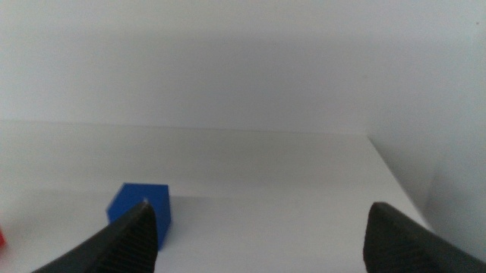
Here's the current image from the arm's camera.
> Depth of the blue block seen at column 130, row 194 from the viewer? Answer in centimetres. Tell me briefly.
The camera is 37.4 cm from the blue block seen at column 130, row 194.
